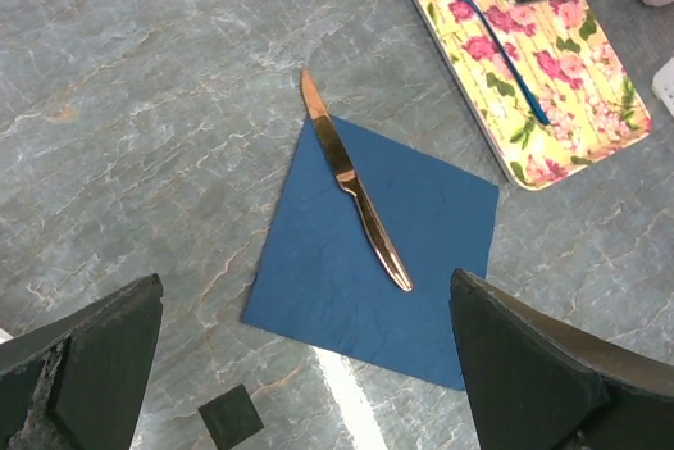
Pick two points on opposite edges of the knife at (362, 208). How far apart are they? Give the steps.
Physical span ≈ 20.3 cm
Endpoints: (301, 82), (402, 289)
Span in pixels = √((402 − 301)² + (289 − 82)²) = 230 px
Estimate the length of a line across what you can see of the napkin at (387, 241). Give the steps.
Physical span ≈ 19.7 cm
Endpoints: (351, 357), (415, 151)
Span in pixels = √((415 − 351)² + (357 − 151)²) = 216 px
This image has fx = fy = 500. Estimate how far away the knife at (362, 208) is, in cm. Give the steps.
Distance = focal length × physical span / span in pixels = 500 × 20.3 / 230 = 44.1 cm
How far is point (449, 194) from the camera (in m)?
0.469
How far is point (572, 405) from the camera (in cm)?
8.0
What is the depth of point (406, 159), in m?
0.465
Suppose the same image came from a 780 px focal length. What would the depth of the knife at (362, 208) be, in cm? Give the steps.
Distance = focal length × physical span / span in pixels = 780 × 20.3 / 230 = 68.8 cm
